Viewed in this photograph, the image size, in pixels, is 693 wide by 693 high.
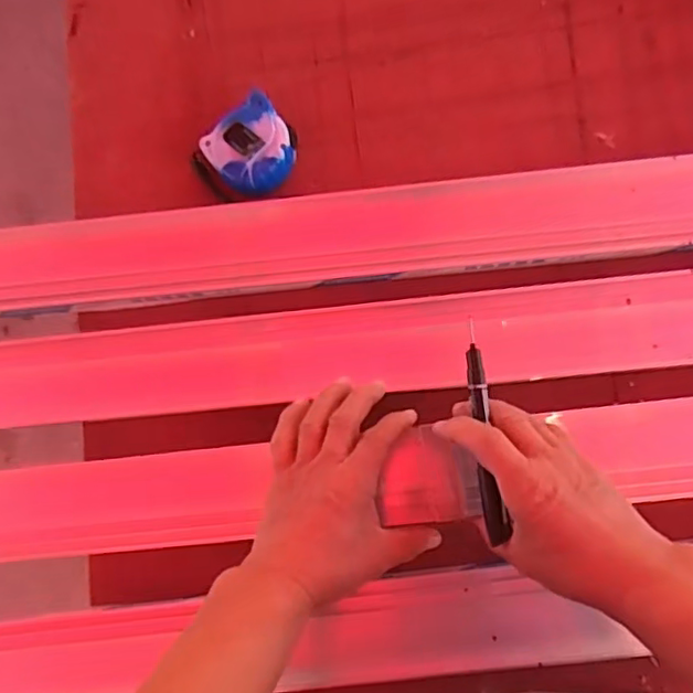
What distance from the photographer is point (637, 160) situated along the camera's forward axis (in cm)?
51.9

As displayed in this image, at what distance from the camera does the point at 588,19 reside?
1.826 feet

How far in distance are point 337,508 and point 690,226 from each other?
34.7cm

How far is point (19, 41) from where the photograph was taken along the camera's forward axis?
4.197 feet

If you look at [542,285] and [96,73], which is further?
[96,73]

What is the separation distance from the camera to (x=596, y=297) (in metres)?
0.518

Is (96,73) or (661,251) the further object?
(96,73)

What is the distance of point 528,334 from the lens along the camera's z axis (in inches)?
20.49

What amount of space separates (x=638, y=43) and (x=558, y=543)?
41.2cm

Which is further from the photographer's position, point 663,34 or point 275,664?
point 663,34

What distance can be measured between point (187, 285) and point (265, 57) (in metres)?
0.222

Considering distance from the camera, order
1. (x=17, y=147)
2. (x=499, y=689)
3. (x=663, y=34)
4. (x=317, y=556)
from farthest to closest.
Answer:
(x=17, y=147), (x=663, y=34), (x=499, y=689), (x=317, y=556)

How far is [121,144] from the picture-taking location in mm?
589

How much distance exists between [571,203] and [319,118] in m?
0.223

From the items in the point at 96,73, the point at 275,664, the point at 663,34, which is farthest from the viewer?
the point at 96,73

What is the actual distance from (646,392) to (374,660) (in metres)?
0.341

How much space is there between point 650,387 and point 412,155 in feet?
0.879

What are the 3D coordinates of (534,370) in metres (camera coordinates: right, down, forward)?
(0.147, 0.019, 0.520)

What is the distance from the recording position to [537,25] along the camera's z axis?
1.851ft

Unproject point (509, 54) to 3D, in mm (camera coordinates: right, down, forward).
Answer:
(138, -248, 567)

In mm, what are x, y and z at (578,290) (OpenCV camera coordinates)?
(182, -44, 521)

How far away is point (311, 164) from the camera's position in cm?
56.5

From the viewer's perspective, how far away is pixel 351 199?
0.558m
